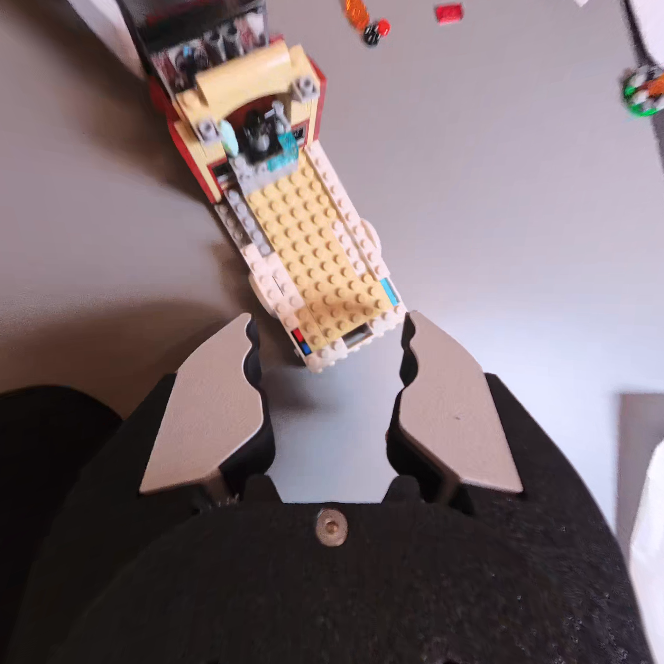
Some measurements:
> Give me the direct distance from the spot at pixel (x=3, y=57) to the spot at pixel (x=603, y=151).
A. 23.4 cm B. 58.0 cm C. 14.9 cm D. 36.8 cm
D
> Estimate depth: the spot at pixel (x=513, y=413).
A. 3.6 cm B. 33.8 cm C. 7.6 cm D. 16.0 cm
C
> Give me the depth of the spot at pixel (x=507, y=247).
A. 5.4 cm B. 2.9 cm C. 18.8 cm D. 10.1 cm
C
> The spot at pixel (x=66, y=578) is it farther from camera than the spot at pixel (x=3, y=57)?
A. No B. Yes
A
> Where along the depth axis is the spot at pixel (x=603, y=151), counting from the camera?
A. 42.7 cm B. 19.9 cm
B
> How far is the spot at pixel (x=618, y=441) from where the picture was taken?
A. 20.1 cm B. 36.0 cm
A
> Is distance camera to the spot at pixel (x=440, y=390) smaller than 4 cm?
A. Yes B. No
B
